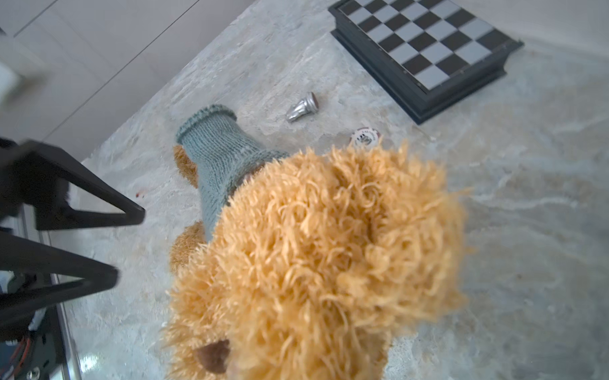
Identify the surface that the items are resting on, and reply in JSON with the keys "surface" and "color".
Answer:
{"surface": "marble-patterned surface", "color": "grey"}
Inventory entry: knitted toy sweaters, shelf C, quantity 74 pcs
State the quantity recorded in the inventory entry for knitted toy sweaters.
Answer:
74 pcs
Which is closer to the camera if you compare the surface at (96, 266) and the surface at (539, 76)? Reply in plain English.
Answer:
That would be the surface at (96, 266).
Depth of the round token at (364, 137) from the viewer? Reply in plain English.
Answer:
Its depth is about 32.2 cm.
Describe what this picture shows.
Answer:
A fluffy tan plush toy in a knitted grey-blue garment lies close to the camera, with a small silver object, a small round item and a checkered board nearby, and black gripper fingers at the left edge.
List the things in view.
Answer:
A tan plush toy, a black-and-white checkered board, a small silver metallic object, a small round patterned item and black gripper fingers.
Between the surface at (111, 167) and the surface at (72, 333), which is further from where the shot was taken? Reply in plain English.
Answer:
The surface at (111, 167) is more distant.
